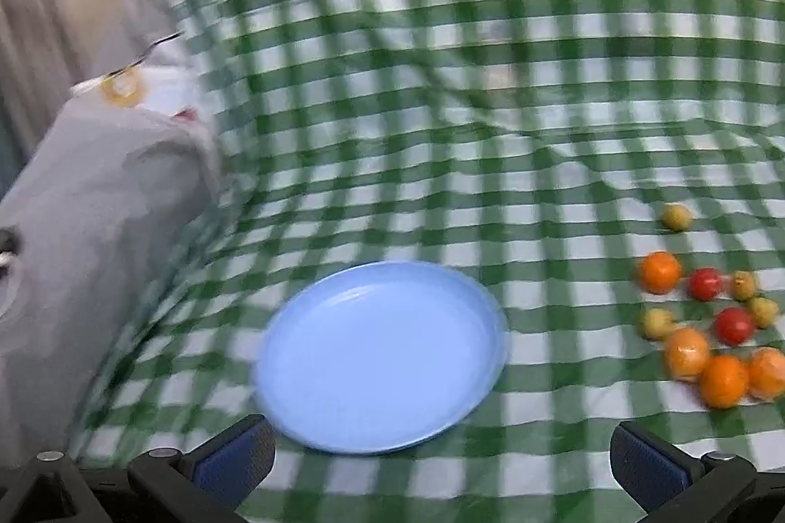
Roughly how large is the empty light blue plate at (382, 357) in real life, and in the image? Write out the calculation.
Real span ≈ 20.2 cm
Edge pixels: (255, 397), (504, 318)
Span in the image = √((504 - 255)² + (397 - 318)²) = 261 px
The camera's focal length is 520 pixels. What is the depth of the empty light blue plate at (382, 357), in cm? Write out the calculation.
Distance from the camera = focal length · real span / span in the image = 520 · 20.2 / 261 = 40.2 cm
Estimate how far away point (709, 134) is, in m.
0.563
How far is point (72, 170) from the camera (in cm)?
42.7
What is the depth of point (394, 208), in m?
0.564
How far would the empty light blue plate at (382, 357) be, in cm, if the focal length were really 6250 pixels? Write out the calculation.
Distance from the camera = focal length · real span / span in the image = 6250 · 20.2 / 261 = 483.7 cm
